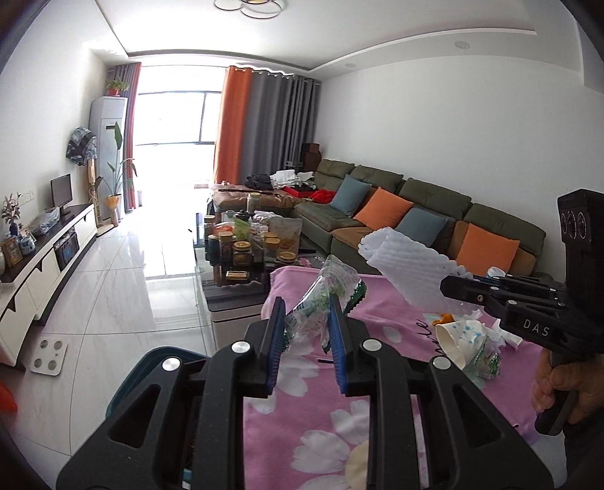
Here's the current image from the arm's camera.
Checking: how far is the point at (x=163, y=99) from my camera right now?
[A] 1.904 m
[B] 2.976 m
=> B
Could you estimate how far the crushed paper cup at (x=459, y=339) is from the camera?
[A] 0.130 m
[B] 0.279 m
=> B
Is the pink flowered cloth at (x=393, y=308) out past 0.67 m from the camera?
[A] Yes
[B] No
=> B
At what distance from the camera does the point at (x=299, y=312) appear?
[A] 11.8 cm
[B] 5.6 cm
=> A
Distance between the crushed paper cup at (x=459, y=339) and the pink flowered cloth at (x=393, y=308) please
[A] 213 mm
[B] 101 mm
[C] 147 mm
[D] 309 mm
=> C
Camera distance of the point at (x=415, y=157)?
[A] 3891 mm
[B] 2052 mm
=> B
